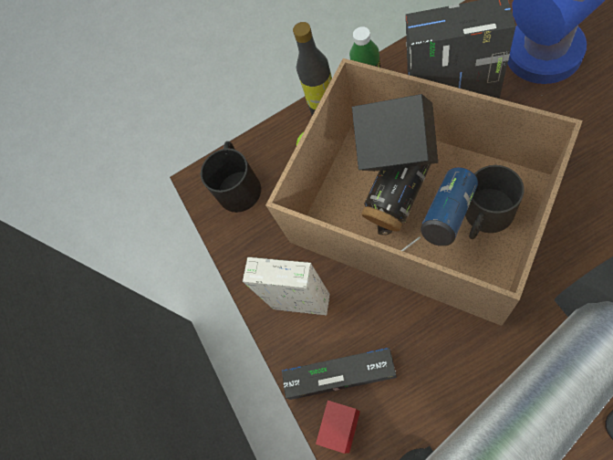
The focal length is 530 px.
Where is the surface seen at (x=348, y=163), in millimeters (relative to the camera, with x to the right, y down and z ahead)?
(83, -129, 1025)

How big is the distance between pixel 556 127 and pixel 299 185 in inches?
16.72

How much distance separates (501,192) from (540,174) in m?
0.079

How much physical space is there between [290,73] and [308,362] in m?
1.456

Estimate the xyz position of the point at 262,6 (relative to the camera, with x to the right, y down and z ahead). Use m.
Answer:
(-0.188, -0.949, 2.246)

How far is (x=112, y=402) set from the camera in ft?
3.196

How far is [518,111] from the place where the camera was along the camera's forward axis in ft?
2.689

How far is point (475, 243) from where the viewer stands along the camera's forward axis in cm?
91.7

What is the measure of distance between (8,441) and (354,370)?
0.485 metres

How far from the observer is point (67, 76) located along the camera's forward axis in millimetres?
2319

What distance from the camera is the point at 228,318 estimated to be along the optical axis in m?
1.756

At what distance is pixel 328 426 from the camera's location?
79.7cm

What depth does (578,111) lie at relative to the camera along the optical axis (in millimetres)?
973

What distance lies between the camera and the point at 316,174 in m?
0.971

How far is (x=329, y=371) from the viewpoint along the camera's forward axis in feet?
2.796

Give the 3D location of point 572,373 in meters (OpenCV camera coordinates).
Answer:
(0.163, 0.088, 0.318)

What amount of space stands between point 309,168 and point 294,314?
0.261 meters
